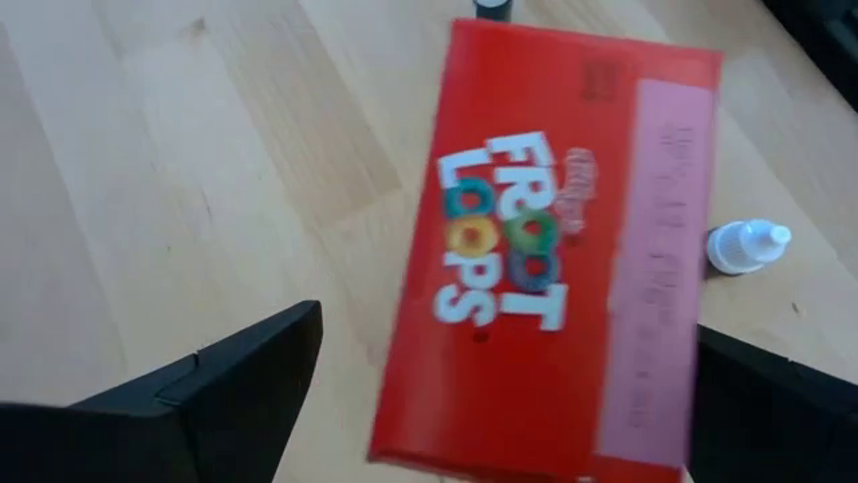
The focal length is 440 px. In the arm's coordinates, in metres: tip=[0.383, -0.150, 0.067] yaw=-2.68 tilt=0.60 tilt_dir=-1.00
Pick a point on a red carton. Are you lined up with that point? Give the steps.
Red carton: pixel (544, 255)
Spot straight below the gripper: (473, 321)
Offset right in the image ~ 0.009 m
Offset up in the image ~ 0.005 m
Image right, in the arm's axes = (cos(yaw), sin(yaw)) = (cos(-2.68), sin(-2.68)) = (-0.895, -0.445)
Image up, in the arm's axes = (-sin(yaw), cos(yaw)) = (0.445, -0.895)
Move = offset right * image right + offset up * image up = 0.009 * (-0.895, -0.445) + 0.005 * (0.445, -0.895) = (-0.006, -0.008) m
Goal = tip + move = (0.383, -0.150) + (-0.006, -0.008) = (0.377, -0.158) m
Length of the move = sqrt((-0.006)**2 + (-0.008)**2) = 0.010 m
Lined up (within 0.02 m)? 0.010 < 0.02, so yes
